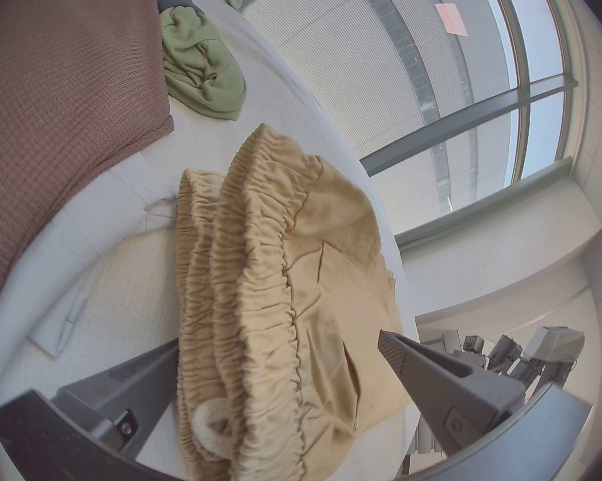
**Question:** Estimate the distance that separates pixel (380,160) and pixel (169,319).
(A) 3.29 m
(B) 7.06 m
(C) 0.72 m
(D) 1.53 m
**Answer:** D

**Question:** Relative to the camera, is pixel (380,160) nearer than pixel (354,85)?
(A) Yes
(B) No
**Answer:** B

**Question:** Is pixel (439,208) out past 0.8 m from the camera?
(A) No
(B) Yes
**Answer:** B

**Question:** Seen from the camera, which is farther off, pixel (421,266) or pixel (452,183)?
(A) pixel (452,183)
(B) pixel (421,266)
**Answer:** B

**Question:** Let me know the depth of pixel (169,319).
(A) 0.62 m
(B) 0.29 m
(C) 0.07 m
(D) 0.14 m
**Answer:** C

